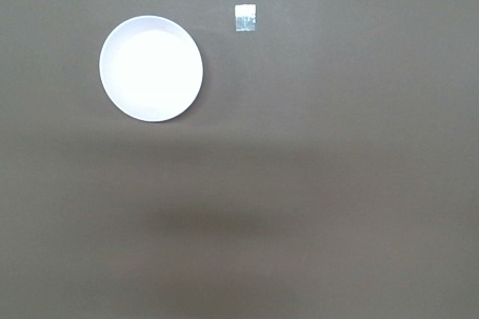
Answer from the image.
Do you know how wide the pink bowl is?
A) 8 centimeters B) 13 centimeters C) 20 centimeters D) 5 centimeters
B) 13 centimeters

